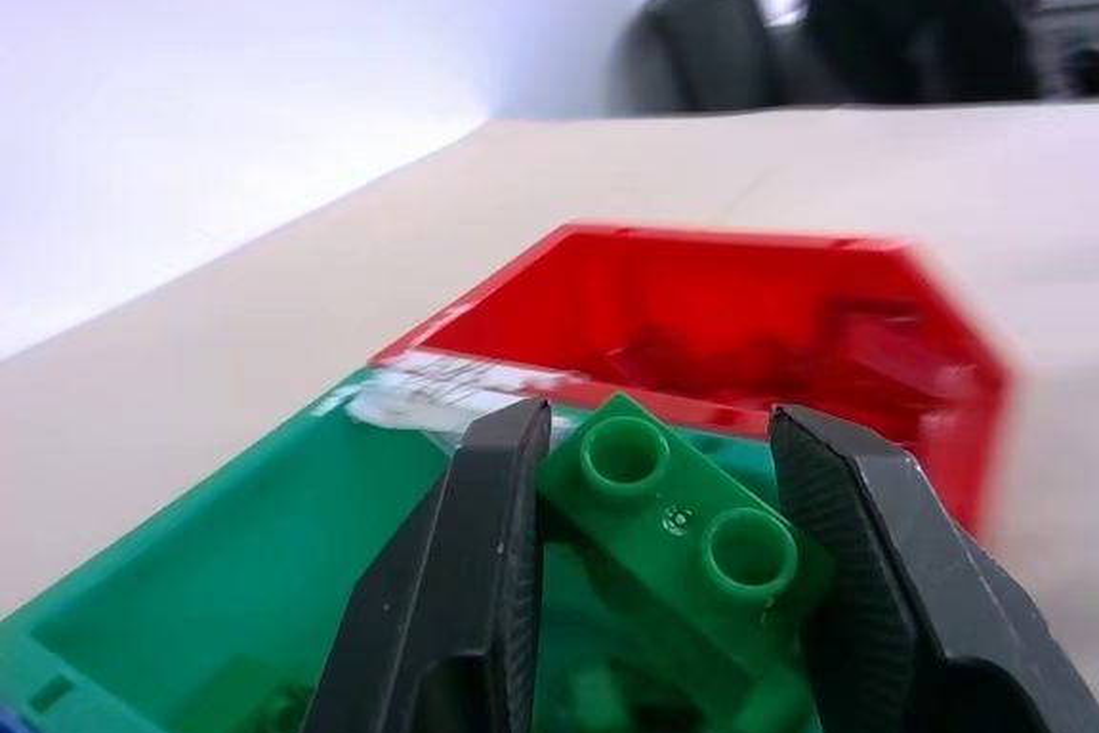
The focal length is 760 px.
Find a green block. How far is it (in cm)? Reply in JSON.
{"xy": [710, 577], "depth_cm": 7.6}
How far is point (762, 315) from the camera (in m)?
0.289
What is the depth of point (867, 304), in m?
0.263
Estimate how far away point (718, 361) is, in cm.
30.3
